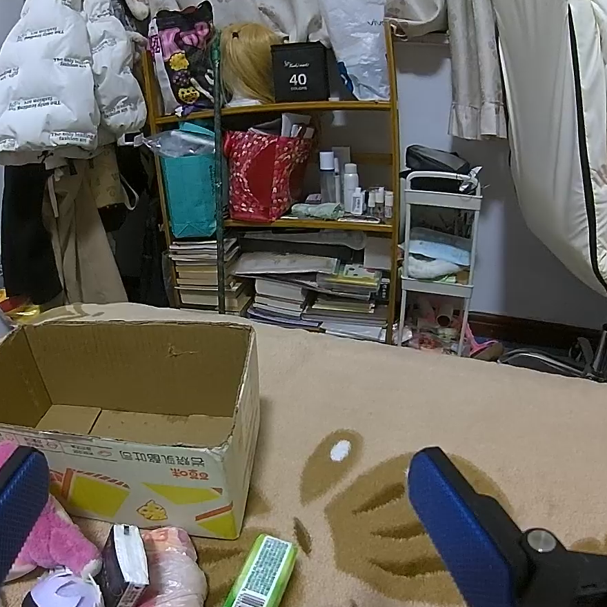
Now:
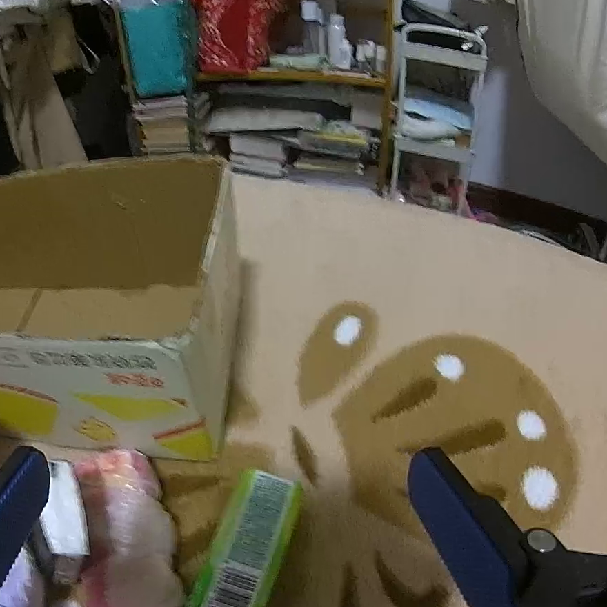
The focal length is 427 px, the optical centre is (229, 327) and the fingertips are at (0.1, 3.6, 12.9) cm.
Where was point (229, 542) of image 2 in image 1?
[245, 579]
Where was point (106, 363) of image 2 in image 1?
[173, 461]
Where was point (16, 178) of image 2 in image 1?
[91, 322]
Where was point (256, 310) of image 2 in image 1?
[270, 435]
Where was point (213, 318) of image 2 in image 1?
[241, 438]
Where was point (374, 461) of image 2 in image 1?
[353, 541]
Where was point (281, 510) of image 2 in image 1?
[282, 560]
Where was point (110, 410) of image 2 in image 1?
[167, 495]
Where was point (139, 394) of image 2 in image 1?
[190, 484]
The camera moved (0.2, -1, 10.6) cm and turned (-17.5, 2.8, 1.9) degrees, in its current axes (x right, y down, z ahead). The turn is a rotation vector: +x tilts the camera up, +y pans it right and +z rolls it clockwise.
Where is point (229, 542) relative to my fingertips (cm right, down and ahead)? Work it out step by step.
Match in image 1: (245, 579)
Lens distortion: too large to triangulate
Estimated depth: about 15.8 cm
Right of the camera: about 0.0 cm
Down from the camera: about 8.8 cm
Offset = (right, down, depth) - fingertips = (0.0, 8.8, 15.8) - (0.1, 3.6, 12.9) = (-0.1, 5.2, 2.9) cm
Would the fingertips close on that exact spot? no
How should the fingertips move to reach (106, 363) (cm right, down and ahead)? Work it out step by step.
Match in image 1: (173, 461)
Lens distortion: small
Corrected for the turn = (173, 461) rotated by (17.5, -2.8, -1.9) degrees = (157, 329)
Parallax in x = 157 - 106 = 51 px
Pixels from centre = 157 - 229 = -72 px
Depth = (focal length * move right - pixels from centre * move ahead) / parallax = (427 * 0.2 - (-72) * 10.6) / 51 = (85.4 - (-763.2)) / 51 = 848.6 / 51 = 16.6 cm
Right of the camera: about -4.9 cm
Down from the camera: about 1.5 cm
Offset = (right, down, depth) - fingertips = (-4.9, 1.5, 16.6) - (0.1, 3.6, 12.9) = (-5.0, -2.1, 3.7) cm
Would the fingertips close on that exact spot? no
